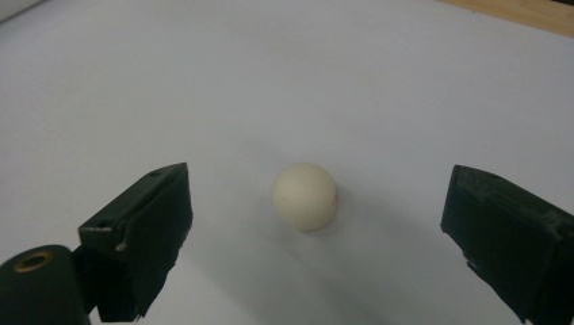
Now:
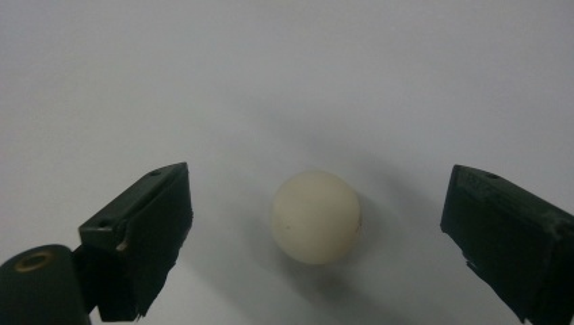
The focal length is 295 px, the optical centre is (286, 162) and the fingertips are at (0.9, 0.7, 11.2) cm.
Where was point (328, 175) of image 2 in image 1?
[315, 166]
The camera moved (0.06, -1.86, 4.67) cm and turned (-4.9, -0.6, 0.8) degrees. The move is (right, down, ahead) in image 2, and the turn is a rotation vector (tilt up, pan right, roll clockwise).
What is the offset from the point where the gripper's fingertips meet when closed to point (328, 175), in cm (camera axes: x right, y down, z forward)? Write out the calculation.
In image 1: (315, 166)
Lens distortion: small
With the camera's turn undone = (315, 166) rotated by (4.9, 0.6, -0.8) degrees = (318, 140)
Parallax in y = 140 - 175 = -35 px
Pixels from centre = 140 - 162 = -22 px
Depth = (focal length × move down - pixels from centre × move ahead) / parallax = (295 × (-1.86) - (-22) × 4.67) / (-35) = (-548.7 - (-102.74)) / (-35) = -445.96 / (-35) = 12.7 cm
Right of the camera = (x - centre x) × depth / focal length = (328 - 286) × 12.7 / 295 = 1.8 cm
Down from the camera = (y - centre y) × depth / focal length = (175 - 162) × 12.7 / 295 = 0.6 cm
Offset = (right, down, depth) - fingertips = (1.8, 0.6, 12.7) - (0.9, 0.7, 11.2) = (0.9, -0.1, 1.5) cm
Between the fingers? maybe
